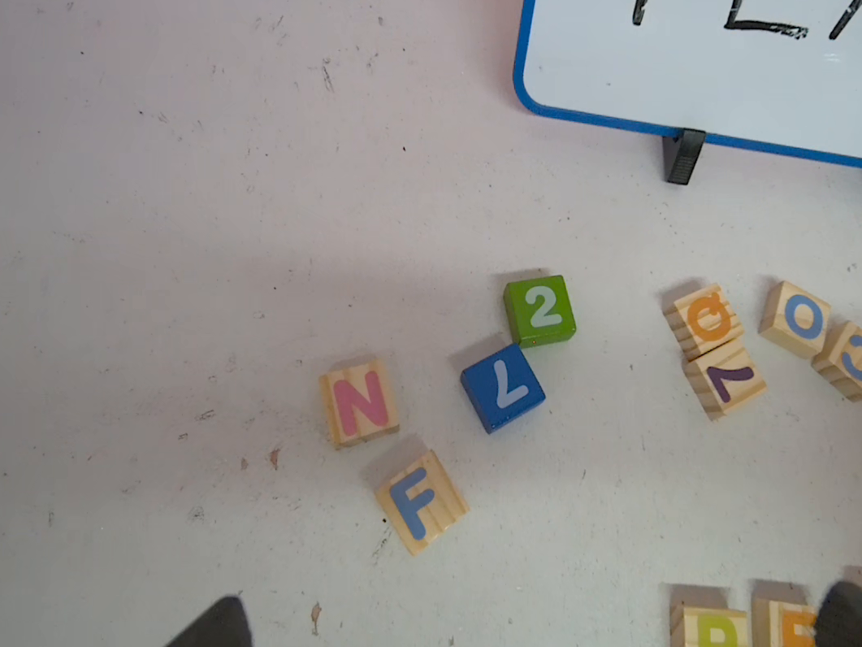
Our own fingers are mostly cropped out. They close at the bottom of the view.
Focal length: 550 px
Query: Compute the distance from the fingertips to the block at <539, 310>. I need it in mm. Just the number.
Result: 182
